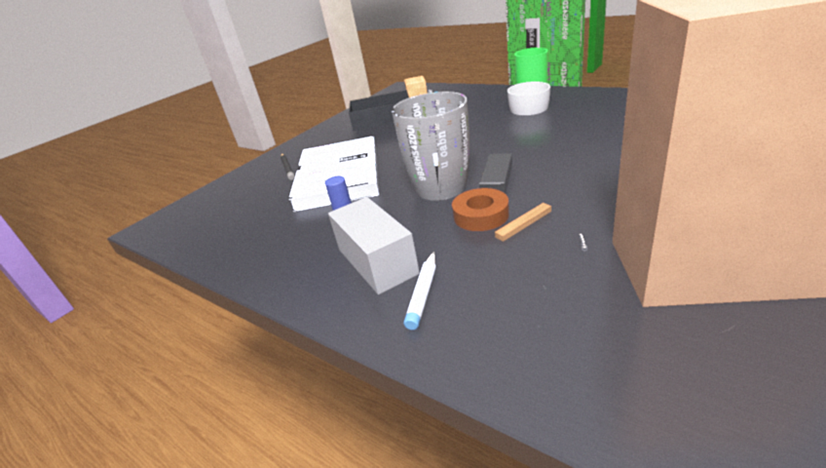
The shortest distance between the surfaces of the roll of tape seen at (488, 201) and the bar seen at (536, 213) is 1.2 centimetres.
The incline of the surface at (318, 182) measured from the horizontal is 0°.
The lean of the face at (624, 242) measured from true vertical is 0°.
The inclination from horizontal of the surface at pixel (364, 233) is 0°.
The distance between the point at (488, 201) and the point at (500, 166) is 7.8 centimetres.
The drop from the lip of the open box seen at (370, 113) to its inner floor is 3.5 centimetres.
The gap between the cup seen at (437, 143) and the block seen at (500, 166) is 1.9 centimetres.
